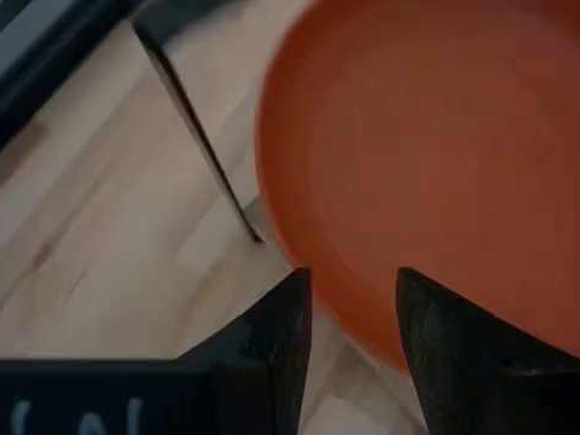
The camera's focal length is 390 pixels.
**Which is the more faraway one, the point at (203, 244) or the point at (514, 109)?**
point at (203, 244)

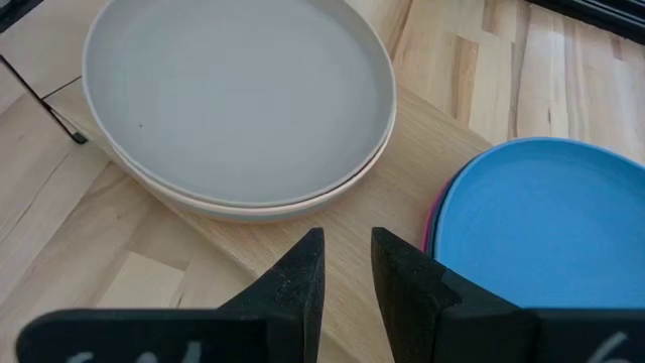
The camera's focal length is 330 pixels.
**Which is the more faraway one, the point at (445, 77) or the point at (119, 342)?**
point at (445, 77)

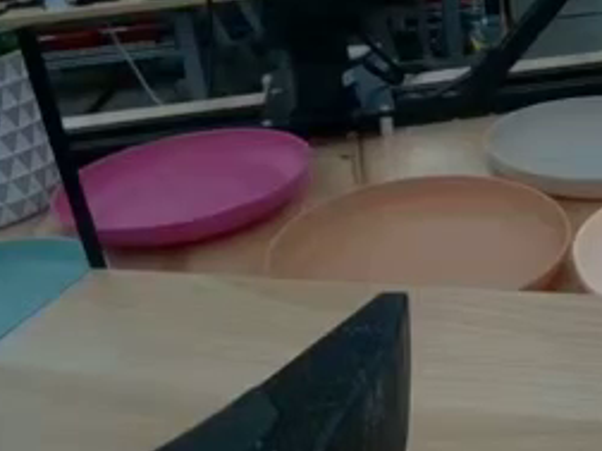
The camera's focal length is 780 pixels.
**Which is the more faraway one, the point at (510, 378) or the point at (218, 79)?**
point at (218, 79)

